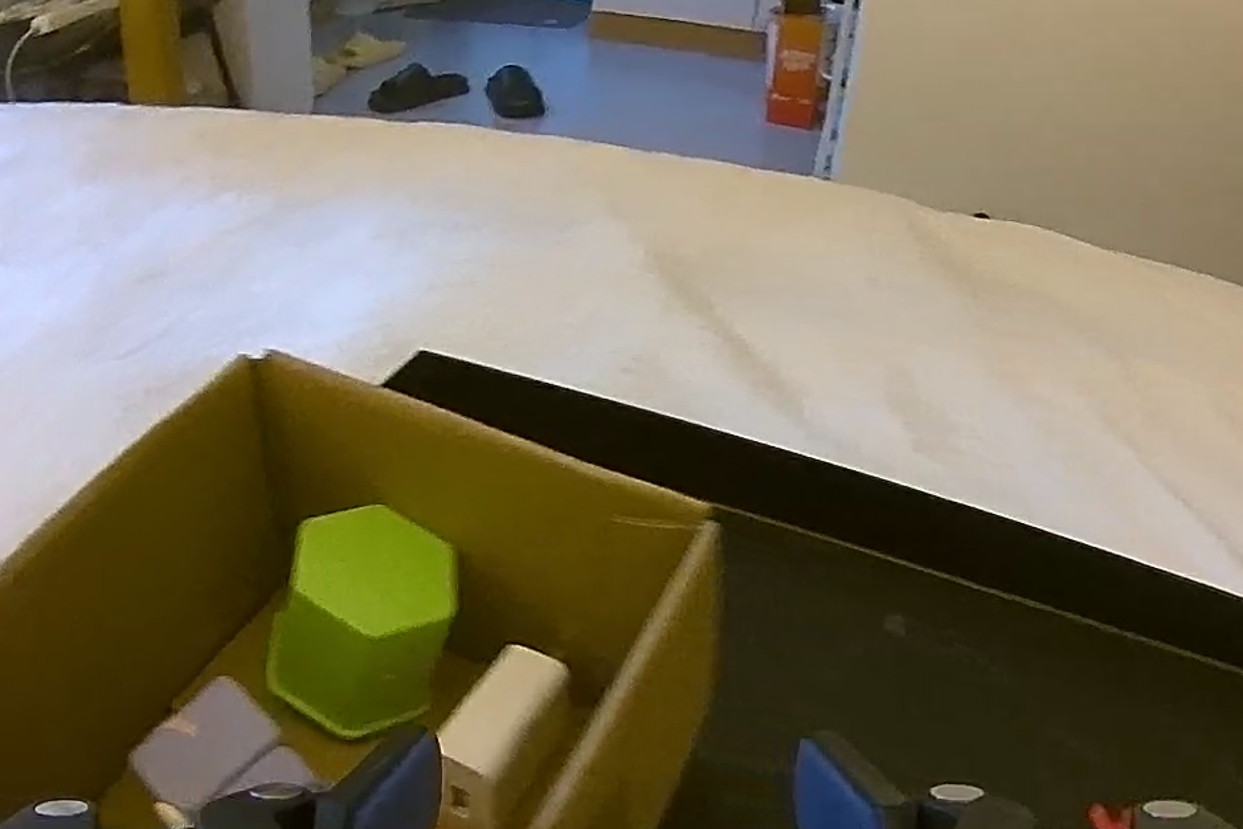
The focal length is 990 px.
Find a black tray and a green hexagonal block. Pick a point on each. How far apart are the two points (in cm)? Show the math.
Black tray: at (1054, 673), depth ~ 33.0 cm
Green hexagonal block: at (363, 625), depth ~ 25.6 cm
Difference across the image ~ 22.8 cm
Depth difference = 33.0 - 25.6 = 7.4 cm
Straight-line distance = sqrt(difference across the image**2 + depth difference**2) = sqrt(22.8**2 + 7.4**2) = 24.0 cm
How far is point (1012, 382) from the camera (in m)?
0.495
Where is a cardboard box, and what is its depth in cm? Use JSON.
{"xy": [150, 588], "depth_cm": 26.3}
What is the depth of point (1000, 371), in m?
0.504
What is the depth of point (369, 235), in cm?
57.7
